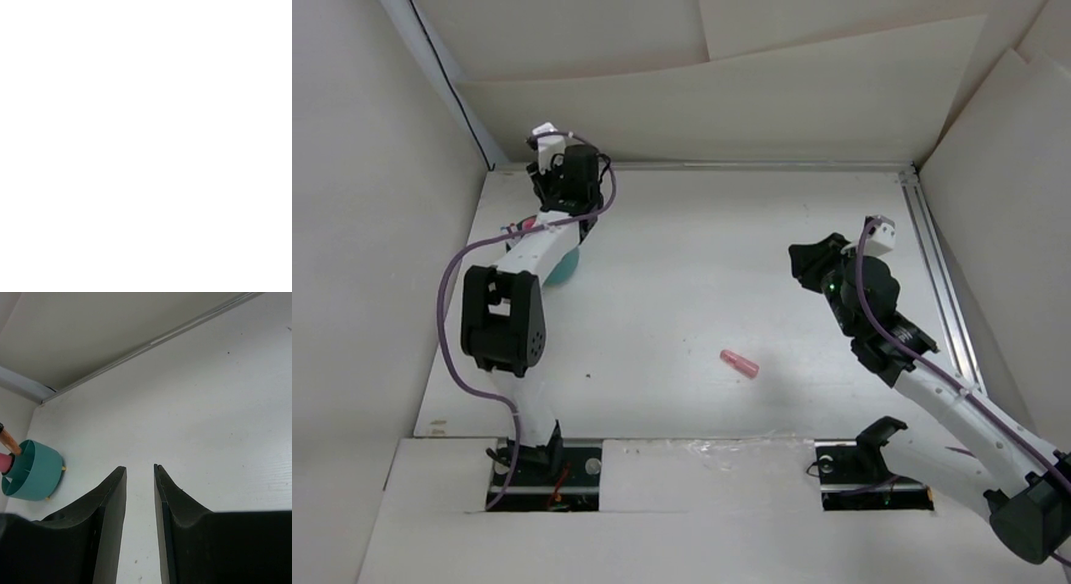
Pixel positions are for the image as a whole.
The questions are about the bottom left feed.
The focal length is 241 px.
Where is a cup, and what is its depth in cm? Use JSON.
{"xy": [32, 469], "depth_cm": 54.2}
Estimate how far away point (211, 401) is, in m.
0.44
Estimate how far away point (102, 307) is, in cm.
55.5
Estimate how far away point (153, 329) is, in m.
0.62
